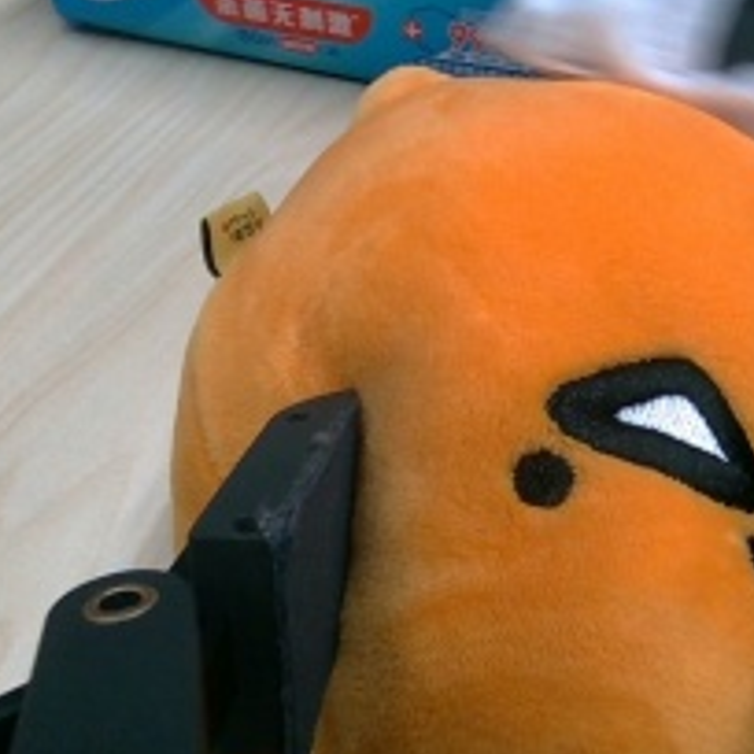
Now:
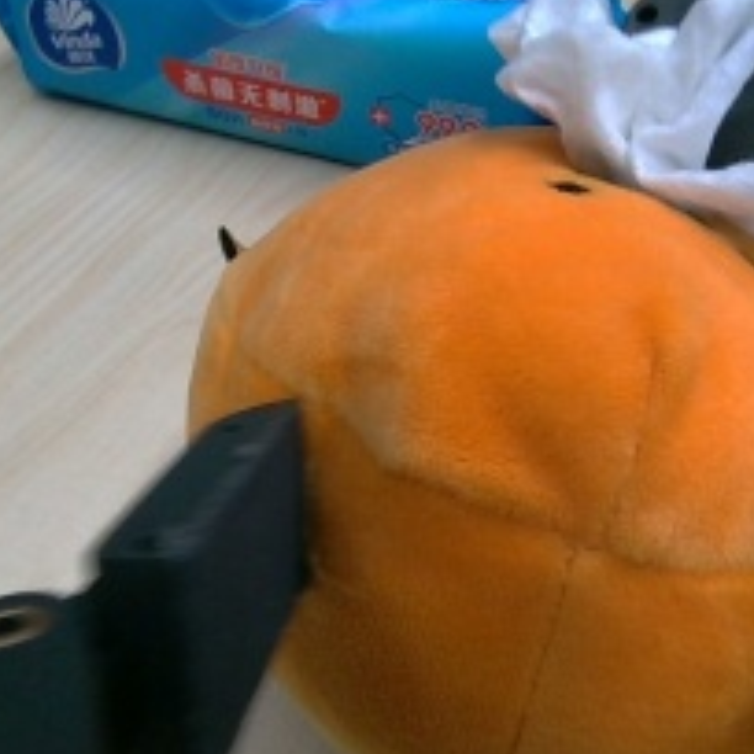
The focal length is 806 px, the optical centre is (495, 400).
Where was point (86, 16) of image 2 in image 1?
out of view
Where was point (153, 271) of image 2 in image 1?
[198, 186]
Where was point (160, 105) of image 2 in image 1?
[192, 31]
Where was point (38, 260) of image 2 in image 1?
[86, 178]
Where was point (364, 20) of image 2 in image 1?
out of view
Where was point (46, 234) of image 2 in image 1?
[90, 155]
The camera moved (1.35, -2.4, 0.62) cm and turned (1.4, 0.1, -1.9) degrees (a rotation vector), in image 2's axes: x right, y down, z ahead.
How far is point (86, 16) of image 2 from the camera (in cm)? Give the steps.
Match in image 1: out of view, so can't triangulate
Depth by eye ≈ 25.6 cm
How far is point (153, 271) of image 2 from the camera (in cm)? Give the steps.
Match in image 1: (198, 186)
Lens distortion: small
With the camera's turn undone = (198, 186) rotated by (-1.4, -0.1, 1.9) degrees = (205, 197)
Disparity in y = 197 − 271 = -74 px
Pixels from centre = 197 − 400 = -203 px
Depth = (focal length × move down − pixels from centre × move ahead) / disparity = (806 × (-2.4) − (-203) × 0.62) / (-74) = (-1934.4 − (-125.86)) / (-74) = -1808.54 / (-74) = 24.4 cm
